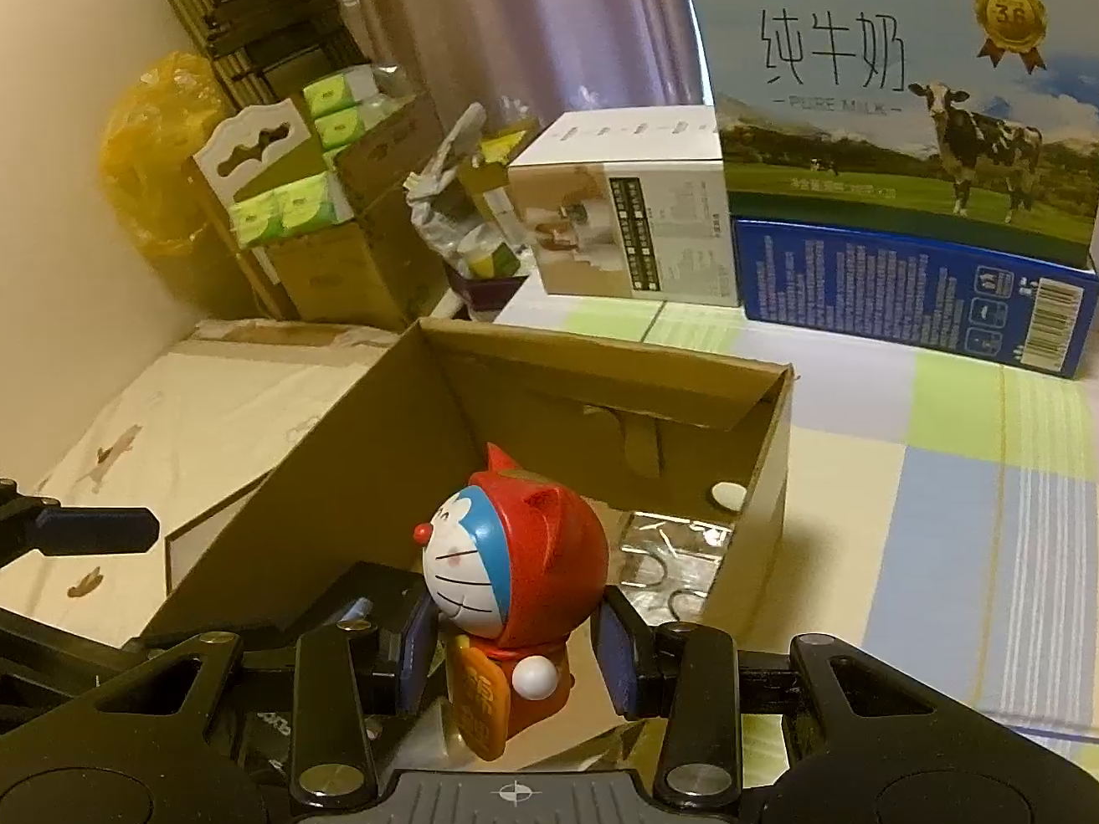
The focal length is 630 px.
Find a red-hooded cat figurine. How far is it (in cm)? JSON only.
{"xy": [513, 551], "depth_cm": 11.9}
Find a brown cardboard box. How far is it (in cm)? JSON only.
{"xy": [369, 268], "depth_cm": 109.1}
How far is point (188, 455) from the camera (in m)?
1.087
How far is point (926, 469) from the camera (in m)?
0.329
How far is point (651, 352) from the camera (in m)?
0.275
